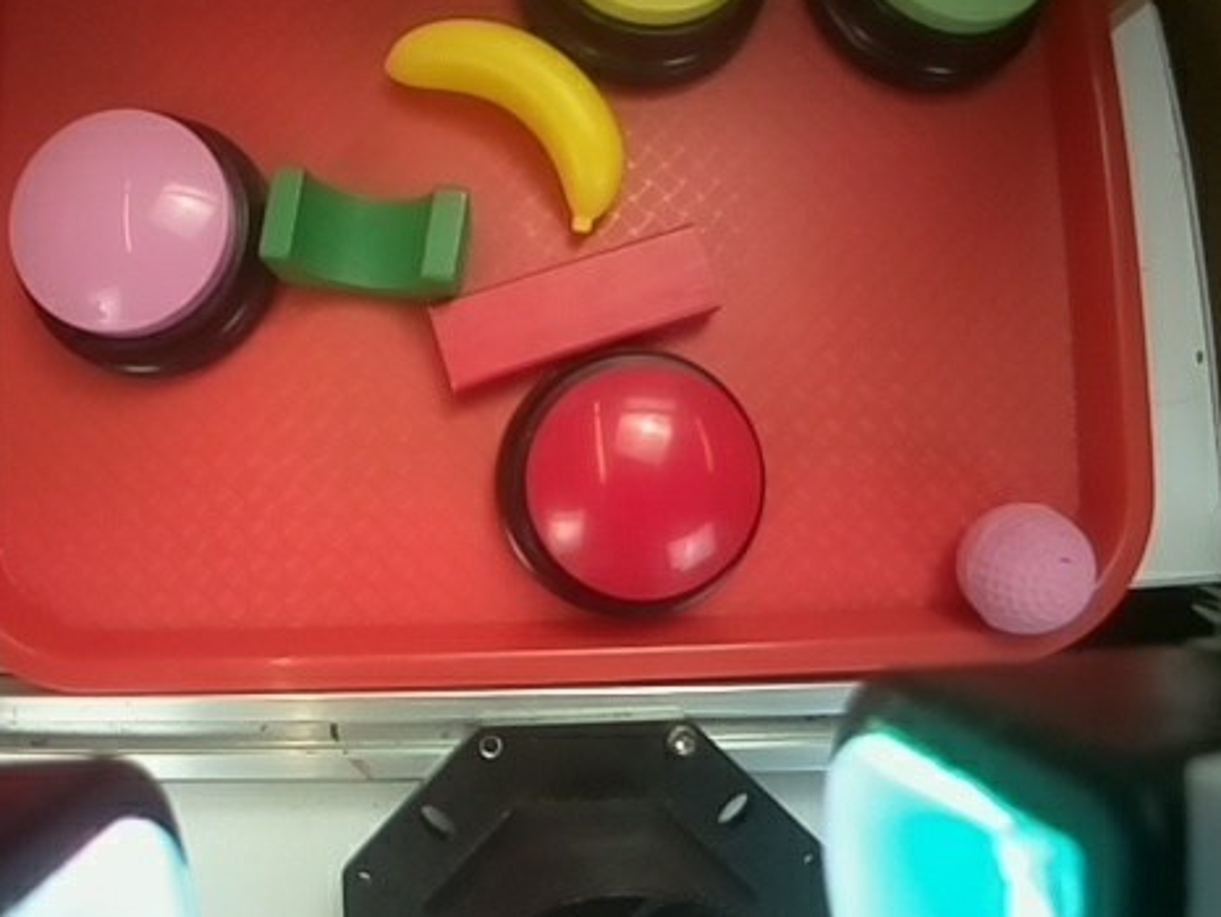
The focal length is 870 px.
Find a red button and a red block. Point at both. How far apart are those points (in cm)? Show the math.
Red button: at (638, 475), depth ≈ 25.8 cm
Red block: at (577, 305), depth ≈ 27.3 cm
Gap in the image plane ≈ 5.7 cm
Depth gap = 27.3 - 25.8 = 1.5 cm
Total distance = √(gap in the image plane² + depth gap²) = √(5.7² + 1.5²) = 5.9 cm
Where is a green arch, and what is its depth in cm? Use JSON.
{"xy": [368, 234], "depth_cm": 27.5}
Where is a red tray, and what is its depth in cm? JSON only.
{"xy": [116, 569], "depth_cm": 28.5}
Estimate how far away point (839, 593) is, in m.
0.284
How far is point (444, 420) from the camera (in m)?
0.288
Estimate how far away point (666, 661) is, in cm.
27.1
